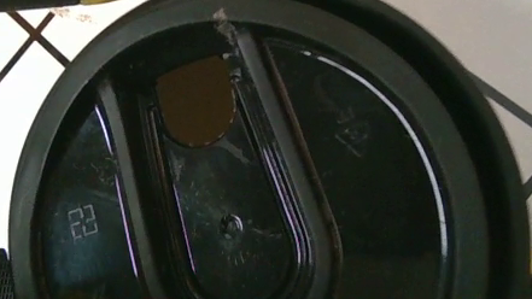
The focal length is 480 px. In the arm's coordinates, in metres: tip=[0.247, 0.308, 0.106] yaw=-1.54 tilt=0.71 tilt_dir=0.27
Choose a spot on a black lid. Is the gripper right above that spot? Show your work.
Black lid: pixel (267, 180)
Going straight down, the gripper lands at: (240, 274)
Error right in the picture ≈ 0.009 m
Error up in the picture ≈ 0.017 m
Picture right, in the arm's axes = (cos(yaw), sin(yaw)) = (cos(-1.54), sin(-1.54)) = (0.031, -1.000)
Picture up, in the arm's axes = (-sin(yaw), cos(yaw)) = (1.000, 0.031)
Move = error right × picture right + error up × picture up = 0.009 × (0.031, -1.000) + 0.017 × (1.000, 0.031) = (0.017, -0.008) m
Target = tip + move = (0.247, 0.308) + (0.017, -0.008) = (0.264, 0.300) m
Length of the move = √(0.017² + (-0.008)²) = 0.019 m
Lined up (within 0.02 m)? 0.019 < 0.02, so yes
